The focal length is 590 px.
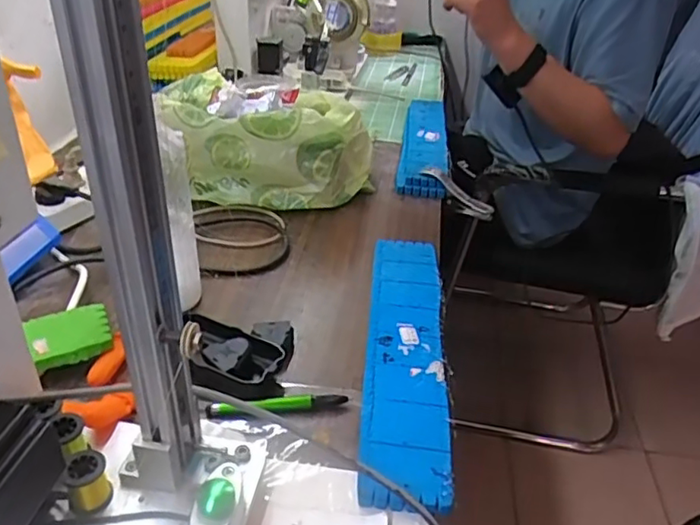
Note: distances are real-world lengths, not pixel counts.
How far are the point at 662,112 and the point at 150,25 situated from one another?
0.985 metres

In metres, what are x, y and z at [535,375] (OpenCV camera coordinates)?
(0.471, 0.288, 1.511)

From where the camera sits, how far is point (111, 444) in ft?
1.433

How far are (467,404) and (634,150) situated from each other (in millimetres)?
777

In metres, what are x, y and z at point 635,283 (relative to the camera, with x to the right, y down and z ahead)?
(0.506, 0.038, 1.056)

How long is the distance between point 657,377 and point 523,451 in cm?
38.6

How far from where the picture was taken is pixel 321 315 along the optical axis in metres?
0.610

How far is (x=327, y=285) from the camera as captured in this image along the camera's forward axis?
66.4 centimetres

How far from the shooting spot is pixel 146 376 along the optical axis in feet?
1.154

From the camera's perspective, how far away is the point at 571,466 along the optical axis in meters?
1.265

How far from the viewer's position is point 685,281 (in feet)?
3.318

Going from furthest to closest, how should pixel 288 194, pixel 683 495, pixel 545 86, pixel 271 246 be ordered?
pixel 683 495, pixel 545 86, pixel 288 194, pixel 271 246

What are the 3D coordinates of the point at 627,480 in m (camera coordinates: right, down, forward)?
(0.580, 0.456, 1.246)

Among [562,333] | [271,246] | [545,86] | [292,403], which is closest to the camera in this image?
[292,403]

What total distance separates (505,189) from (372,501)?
721 millimetres

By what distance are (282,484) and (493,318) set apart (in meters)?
1.190

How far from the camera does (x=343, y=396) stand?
1.651 ft

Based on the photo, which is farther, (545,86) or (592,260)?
(592,260)

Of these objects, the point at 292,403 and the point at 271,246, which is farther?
the point at 271,246

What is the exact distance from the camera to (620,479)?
49.16 inches

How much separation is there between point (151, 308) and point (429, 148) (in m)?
0.658

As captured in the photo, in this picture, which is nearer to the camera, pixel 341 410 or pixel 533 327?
pixel 341 410

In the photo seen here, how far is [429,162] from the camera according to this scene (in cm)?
86.0
